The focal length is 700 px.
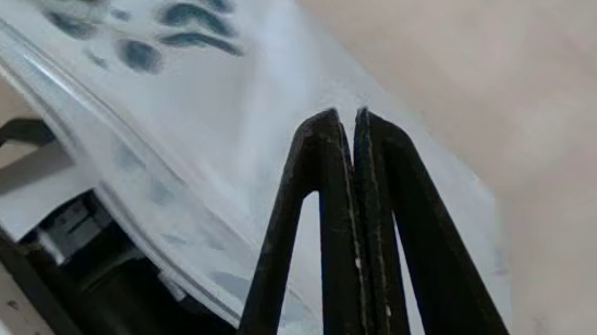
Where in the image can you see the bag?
[197, 66]

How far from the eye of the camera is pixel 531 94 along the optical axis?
29.0 cm

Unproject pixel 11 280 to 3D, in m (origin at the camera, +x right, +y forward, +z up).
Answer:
(-0.211, 0.513, -0.083)

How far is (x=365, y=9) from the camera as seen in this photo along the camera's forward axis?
30.4 cm

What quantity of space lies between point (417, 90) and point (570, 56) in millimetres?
63

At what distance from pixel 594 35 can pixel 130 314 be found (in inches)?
29.85

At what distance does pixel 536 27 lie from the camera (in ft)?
0.959

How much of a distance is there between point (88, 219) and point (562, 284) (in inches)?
30.29

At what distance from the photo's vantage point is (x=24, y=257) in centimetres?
55.9

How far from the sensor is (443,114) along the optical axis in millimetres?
295

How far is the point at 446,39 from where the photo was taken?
29.7cm

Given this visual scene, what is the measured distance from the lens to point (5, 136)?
96.8cm

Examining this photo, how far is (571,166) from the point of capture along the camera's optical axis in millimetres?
285

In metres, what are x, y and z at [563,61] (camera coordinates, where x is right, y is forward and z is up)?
(0.109, 0.290, 0.044)
